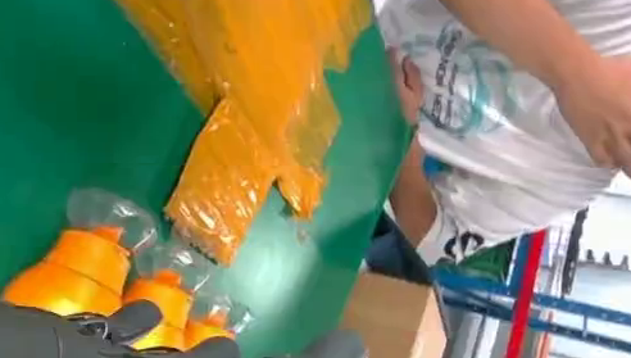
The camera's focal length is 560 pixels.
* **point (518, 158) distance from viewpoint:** 35.3 in
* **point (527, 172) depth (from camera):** 35.3 in
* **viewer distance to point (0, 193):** 12.0 in
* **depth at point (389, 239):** 34.1 in
